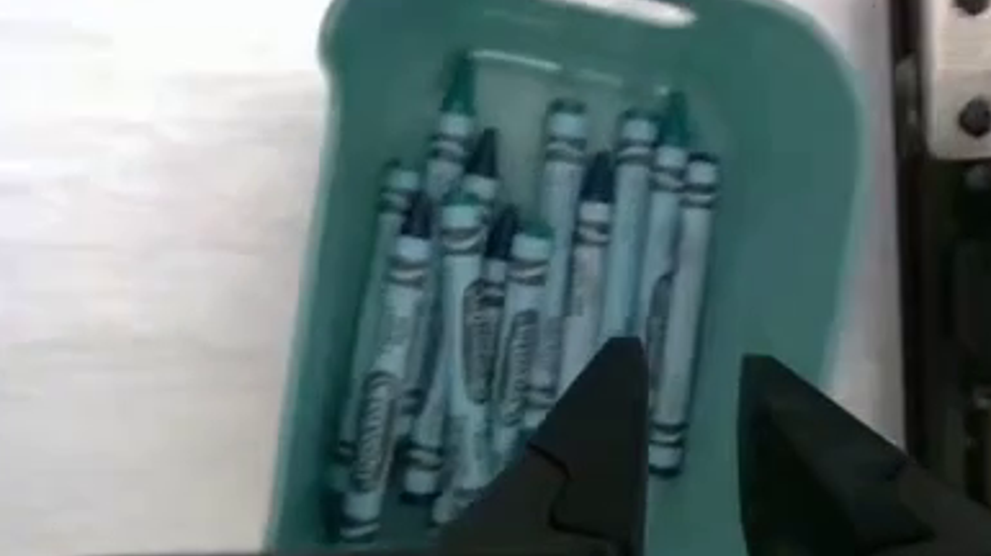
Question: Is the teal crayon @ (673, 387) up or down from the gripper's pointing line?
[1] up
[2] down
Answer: [2] down

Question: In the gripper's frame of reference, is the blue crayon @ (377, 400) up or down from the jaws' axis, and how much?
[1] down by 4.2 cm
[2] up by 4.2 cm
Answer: [1] down by 4.2 cm

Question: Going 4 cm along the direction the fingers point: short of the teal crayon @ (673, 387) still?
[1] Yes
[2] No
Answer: [1] Yes

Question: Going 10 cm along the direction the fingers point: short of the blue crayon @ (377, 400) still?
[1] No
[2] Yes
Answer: [1] No

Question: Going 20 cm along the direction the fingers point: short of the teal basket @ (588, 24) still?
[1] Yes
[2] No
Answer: [2] No

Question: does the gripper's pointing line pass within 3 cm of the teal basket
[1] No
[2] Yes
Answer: [1] No

